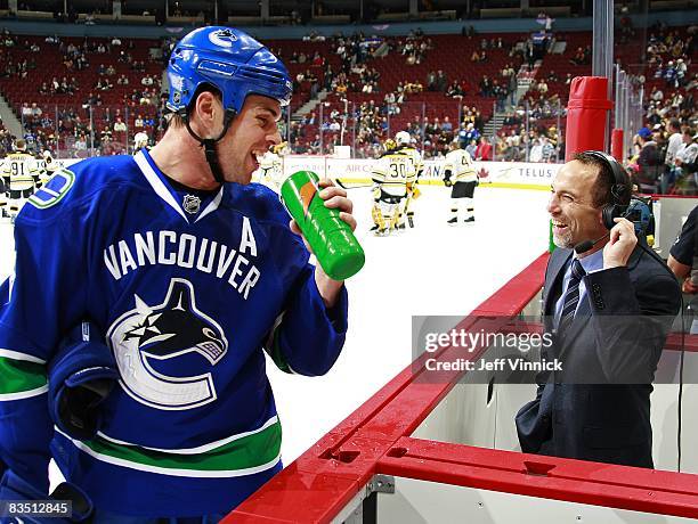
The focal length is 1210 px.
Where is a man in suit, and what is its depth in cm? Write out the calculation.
Position in the image: (598, 326)
Endpoints: (595, 460), (600, 155)
Size in the image = sqrt((600 - 595)^2 + (460 - 155)^2) = 305 px
Physical size: about 80.8 cm
Depth = focal length * physical size / size in the image = 1210 * 80.8 / 305 = 320.6 cm
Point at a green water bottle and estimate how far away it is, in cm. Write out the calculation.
Position in the image: (322, 227)
Endpoints: (290, 175), (352, 275)
Size in the image = sqrt((352 - 290)^2 + (275 - 175)^2) = 118 px
Physical size: about 24.5 cm
Depth = focal length * physical size / size in the image = 1210 * 24.5 / 118 = 251.2 cm
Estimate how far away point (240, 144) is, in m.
2.72
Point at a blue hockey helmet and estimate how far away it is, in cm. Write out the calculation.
Position in the image: (225, 68)
Endpoints: (168, 64), (287, 73)
Size in the image = sqrt((287 - 168)^2 + (73 - 64)^2) = 119 px
Physical size: about 26.8 cm
Depth = focal length * physical size / size in the image = 1210 * 26.8 / 119 = 272.5 cm
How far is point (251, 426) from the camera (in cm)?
287.2
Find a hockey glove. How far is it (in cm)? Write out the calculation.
Position in the image: (80, 382)
Endpoints: (74, 437), (88, 322)
Size in the image = sqrt((88 - 74)^2 + (437 - 322)^2) = 116 px
Physical size: about 25.3 cm
Depth = focal length * physical size / size in the image = 1210 * 25.3 / 116 = 263.9 cm
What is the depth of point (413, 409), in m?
2.92
